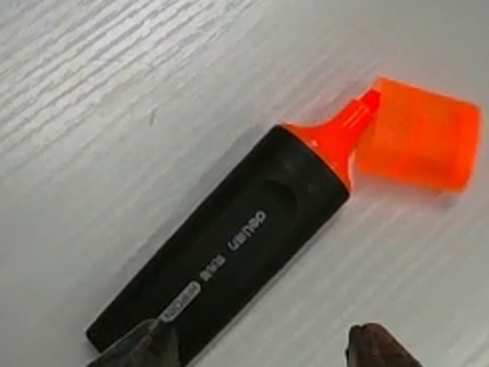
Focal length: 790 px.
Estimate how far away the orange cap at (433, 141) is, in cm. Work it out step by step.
True size: about 3.0 cm
Opposite edges: (374, 125), (476, 154)
Apparent size = sqrt((476 - 374)^2 + (154 - 125)^2) = 106 px
Depth = focal length * true size / apparent size = 790 * 3.0 / 106 = 22.4 cm
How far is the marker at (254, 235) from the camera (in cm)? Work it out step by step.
True size: about 2.5 cm
Opposite edges: (211, 194), (283, 263)
Apparent size = sqrt((283 - 211)^2 + (263 - 194)^2) = 100 px
Depth = focal length * true size / apparent size = 790 * 2.5 / 100 = 19.8 cm
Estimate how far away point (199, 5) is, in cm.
21.5
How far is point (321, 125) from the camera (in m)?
0.209
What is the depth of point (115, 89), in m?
0.207
